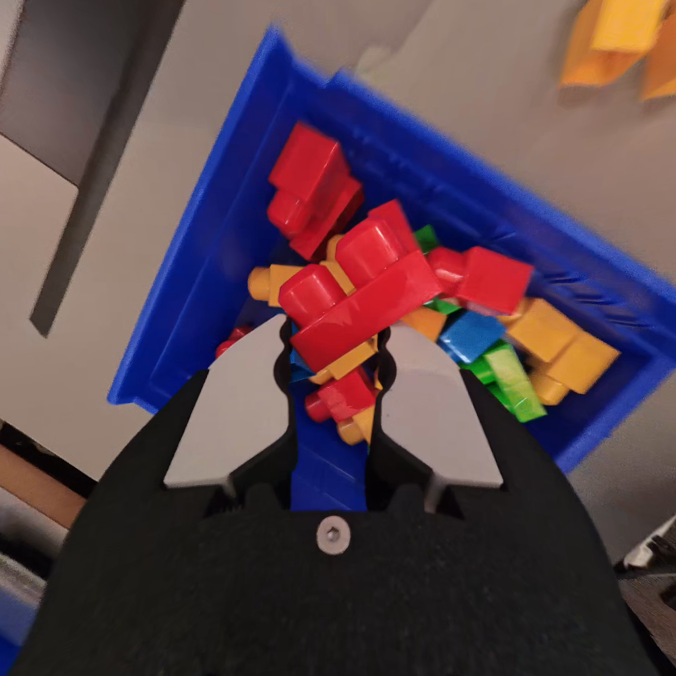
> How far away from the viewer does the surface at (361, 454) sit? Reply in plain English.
The surface at (361, 454) has a depth from the camera of 0.248 m.
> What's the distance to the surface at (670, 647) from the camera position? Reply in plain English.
The surface at (670, 647) is at a depth of 1.099 m.
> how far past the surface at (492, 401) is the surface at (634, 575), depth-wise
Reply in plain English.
The additional distance from the camera to the surface at (634, 575), beyond the surface at (492, 401), is 0.912 m.
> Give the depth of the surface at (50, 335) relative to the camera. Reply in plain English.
The camera is separated from the surface at (50, 335) by 0.287 m.
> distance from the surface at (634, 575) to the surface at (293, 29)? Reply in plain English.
The vector from the surface at (634, 575) to the surface at (293, 29) has a length of 1.695 m.
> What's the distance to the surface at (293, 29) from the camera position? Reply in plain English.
The surface at (293, 29) lies at roughly 0.208 m from the camera.
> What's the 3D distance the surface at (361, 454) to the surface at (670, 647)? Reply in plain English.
The surface at (361, 454) and the surface at (670, 647) are 1.882 m apart.
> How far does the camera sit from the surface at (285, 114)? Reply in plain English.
The z-distance from the camera to the surface at (285, 114) is 0.157 m.
